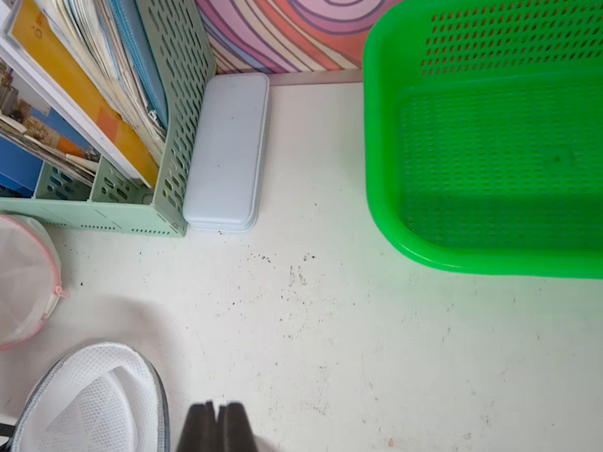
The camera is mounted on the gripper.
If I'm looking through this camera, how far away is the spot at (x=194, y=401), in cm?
36 centimetres or so.

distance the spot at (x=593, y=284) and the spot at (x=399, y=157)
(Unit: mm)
Approximately 201 millimetres.

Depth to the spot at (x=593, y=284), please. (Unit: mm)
Depth: 384 millimetres.

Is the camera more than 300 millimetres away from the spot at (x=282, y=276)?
yes

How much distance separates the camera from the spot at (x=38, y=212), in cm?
Close to 38 centimetres.

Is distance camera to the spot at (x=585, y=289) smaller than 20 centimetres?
no

